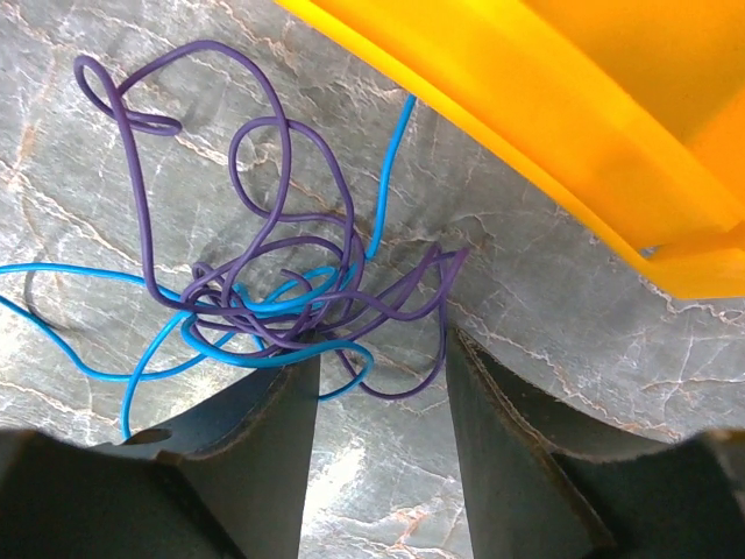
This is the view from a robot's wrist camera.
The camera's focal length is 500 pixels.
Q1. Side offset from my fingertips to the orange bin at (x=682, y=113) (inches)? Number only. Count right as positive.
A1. 2.8

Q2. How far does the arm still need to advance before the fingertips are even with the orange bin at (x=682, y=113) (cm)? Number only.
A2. 2.5

